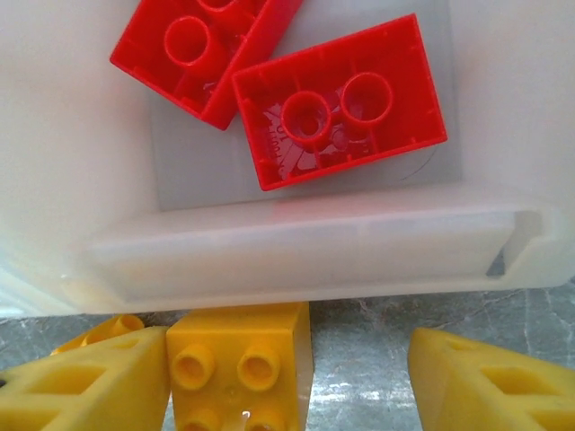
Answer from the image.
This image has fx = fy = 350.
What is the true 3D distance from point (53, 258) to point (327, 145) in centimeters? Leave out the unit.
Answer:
7.0
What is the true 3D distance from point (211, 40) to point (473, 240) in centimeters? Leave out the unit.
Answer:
7.9
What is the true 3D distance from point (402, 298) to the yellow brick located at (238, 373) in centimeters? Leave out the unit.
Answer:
6.0
